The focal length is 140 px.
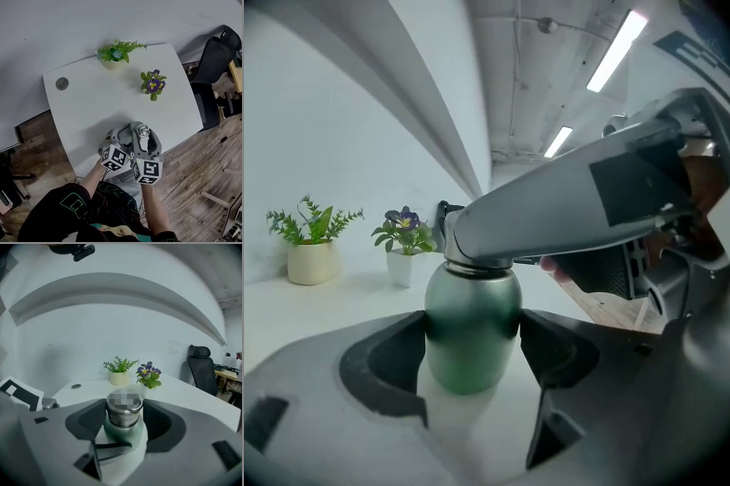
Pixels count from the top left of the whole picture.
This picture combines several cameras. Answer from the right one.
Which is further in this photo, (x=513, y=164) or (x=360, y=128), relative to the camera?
(x=513, y=164)

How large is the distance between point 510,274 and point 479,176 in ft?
7.00

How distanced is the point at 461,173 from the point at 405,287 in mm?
1598

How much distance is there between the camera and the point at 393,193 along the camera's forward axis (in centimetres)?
52.7

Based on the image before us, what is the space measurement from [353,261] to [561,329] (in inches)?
19.98

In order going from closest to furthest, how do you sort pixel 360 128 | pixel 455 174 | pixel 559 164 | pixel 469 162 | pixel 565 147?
pixel 559 164 < pixel 360 128 < pixel 469 162 < pixel 455 174 < pixel 565 147

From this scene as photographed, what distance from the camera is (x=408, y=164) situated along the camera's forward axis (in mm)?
590

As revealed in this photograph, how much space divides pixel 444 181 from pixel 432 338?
1.22 metres

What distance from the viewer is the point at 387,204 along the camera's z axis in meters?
0.50

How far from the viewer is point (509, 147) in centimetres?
373.3

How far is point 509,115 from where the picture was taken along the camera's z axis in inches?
95.36

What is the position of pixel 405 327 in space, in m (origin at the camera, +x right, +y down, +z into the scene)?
(-0.040, 0.043, 0.059)

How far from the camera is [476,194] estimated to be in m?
2.61

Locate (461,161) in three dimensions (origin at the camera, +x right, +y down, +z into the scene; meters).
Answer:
(-0.228, -0.781, 1.249)

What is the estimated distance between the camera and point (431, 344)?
79mm

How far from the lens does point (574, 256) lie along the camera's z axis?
0.361 ft

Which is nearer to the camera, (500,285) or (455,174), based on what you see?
(500,285)
